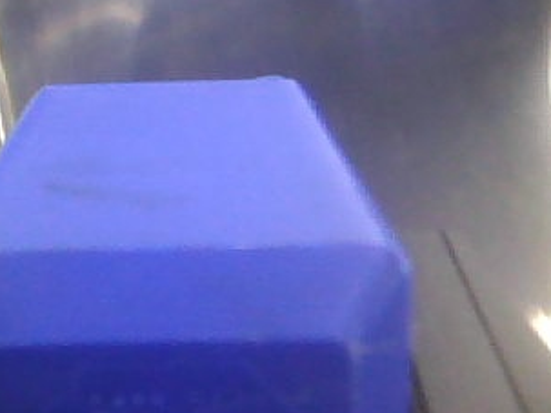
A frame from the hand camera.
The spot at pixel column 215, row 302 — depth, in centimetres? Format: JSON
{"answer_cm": 7.6}
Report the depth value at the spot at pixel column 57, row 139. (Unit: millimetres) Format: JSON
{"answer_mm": 105}
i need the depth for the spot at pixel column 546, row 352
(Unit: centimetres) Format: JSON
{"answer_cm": 9.4}
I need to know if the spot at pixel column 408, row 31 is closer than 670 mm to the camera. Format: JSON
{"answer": true}
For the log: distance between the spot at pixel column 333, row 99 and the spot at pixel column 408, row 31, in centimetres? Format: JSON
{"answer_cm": 6.6}
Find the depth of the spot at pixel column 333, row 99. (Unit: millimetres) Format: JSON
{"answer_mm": 414}
